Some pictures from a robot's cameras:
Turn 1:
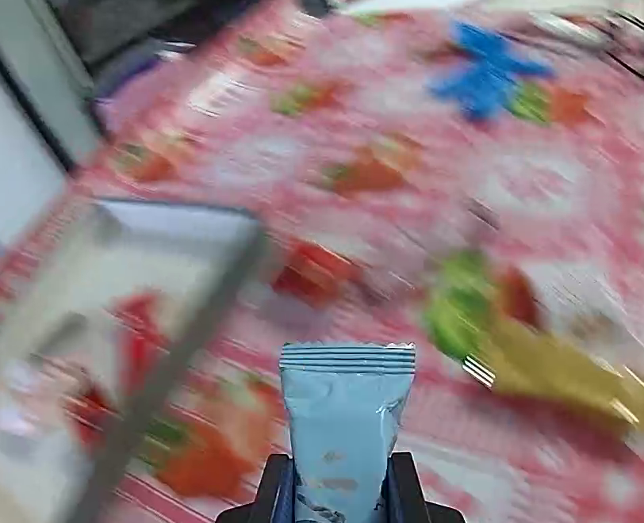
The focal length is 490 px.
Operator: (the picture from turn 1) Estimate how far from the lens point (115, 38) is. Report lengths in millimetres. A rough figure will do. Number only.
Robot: 1389
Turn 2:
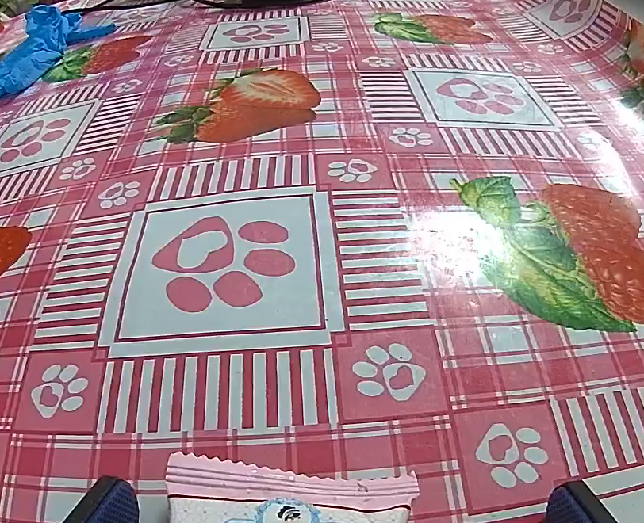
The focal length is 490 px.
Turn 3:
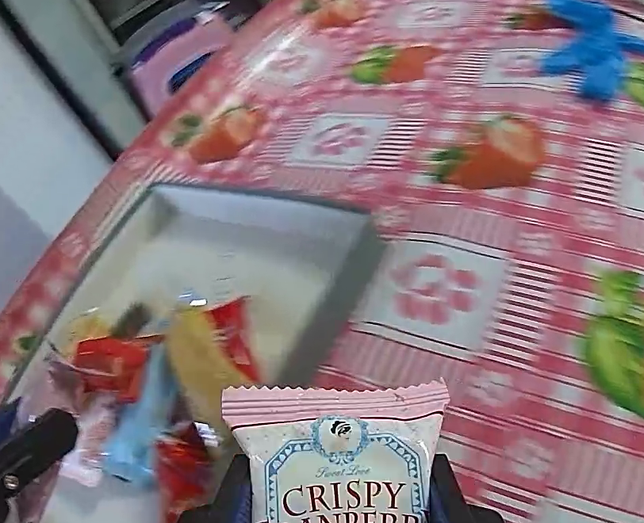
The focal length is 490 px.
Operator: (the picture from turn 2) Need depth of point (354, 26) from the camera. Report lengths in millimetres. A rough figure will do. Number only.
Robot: 326
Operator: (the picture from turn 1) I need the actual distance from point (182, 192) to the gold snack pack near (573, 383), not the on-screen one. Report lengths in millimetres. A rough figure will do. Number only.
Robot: 373
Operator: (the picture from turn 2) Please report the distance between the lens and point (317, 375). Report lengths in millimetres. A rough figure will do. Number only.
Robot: 127
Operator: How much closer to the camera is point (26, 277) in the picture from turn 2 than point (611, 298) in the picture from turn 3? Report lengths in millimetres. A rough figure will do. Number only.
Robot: 60
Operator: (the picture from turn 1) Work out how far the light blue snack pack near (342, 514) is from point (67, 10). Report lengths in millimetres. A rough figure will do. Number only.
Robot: 1667
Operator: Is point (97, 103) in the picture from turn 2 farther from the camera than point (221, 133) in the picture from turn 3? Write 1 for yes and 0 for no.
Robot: 0
